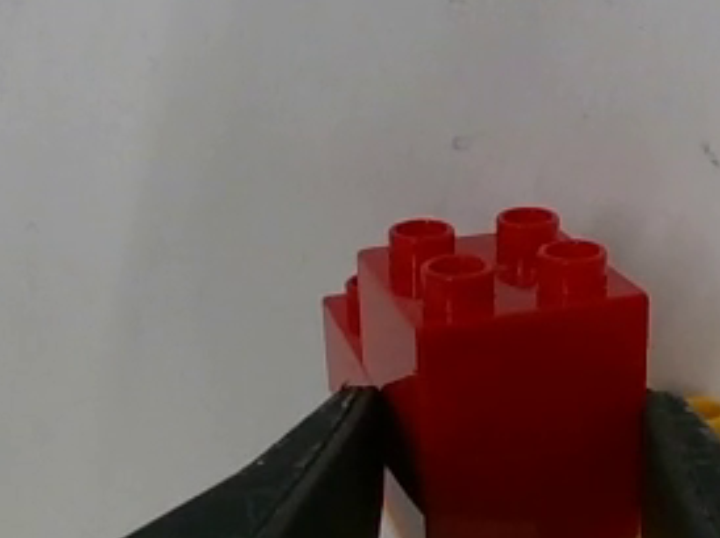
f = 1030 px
What's the camera's distance to the surface at 282,69 (centimeters)?
19.9
I want to know how far the surface at 45,38 is from the surface at 250,6. (Unit: centimeters)
5.2
how far between the surface at 137,492 and the surface at 303,250
(Unit: centimeters)
8.7
